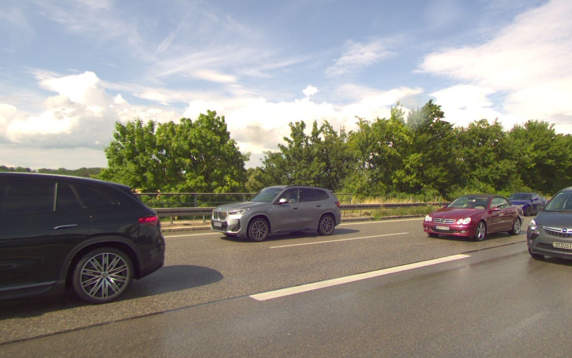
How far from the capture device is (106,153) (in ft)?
71.9

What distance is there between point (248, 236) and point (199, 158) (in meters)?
16.4

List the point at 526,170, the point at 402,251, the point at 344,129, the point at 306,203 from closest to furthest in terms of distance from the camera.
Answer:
the point at 402,251 → the point at 306,203 → the point at 344,129 → the point at 526,170

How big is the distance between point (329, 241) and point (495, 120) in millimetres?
37495

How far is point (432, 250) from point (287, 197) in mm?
4397

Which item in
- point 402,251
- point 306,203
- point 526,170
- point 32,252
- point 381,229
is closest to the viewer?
point 32,252

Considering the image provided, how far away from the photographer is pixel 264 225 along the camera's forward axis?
35.5 ft

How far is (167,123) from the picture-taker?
2255 centimetres

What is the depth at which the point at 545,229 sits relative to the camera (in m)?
7.83

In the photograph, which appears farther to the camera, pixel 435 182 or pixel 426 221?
pixel 435 182

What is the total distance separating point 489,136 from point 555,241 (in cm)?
3824

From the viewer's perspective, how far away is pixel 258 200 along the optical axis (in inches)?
450

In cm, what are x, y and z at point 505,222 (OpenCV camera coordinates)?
(725, 138, 1214)

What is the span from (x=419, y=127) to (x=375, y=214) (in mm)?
14286

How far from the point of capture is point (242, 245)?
9.76 metres

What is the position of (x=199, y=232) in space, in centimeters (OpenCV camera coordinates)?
(-293, 175, 1270)

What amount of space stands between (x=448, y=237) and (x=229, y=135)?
54.8ft

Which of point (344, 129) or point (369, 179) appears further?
point (344, 129)

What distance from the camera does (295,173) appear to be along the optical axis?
26.4m

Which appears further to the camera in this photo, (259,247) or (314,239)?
(314,239)

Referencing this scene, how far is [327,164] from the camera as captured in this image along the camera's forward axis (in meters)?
30.6

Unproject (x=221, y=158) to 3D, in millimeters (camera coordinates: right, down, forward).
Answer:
(-3796, -1171, 22317)

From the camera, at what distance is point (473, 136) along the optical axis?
4058 centimetres
